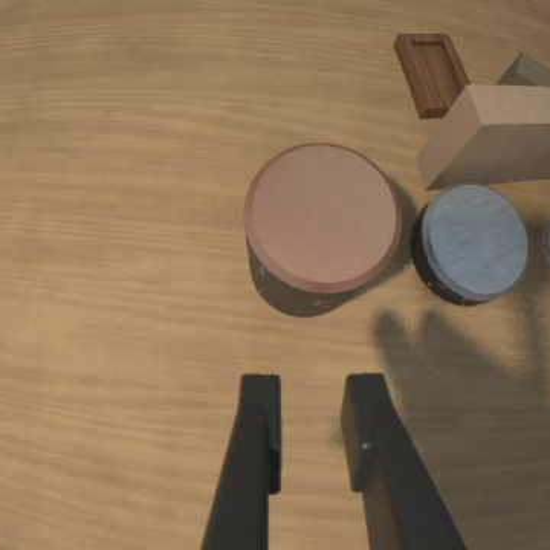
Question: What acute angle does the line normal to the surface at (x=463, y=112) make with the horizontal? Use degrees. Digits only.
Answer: 0

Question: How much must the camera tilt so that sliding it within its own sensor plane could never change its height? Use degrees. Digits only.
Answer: 12

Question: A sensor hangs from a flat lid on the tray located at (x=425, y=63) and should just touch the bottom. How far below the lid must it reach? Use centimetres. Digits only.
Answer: 0.8

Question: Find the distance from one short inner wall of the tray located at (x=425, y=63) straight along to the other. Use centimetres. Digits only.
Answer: 6.2

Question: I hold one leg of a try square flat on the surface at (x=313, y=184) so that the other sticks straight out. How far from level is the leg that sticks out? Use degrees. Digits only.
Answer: 90

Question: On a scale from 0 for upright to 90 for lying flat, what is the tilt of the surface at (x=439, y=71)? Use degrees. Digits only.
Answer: 90

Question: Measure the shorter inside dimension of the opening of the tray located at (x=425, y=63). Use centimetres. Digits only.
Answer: 3.2

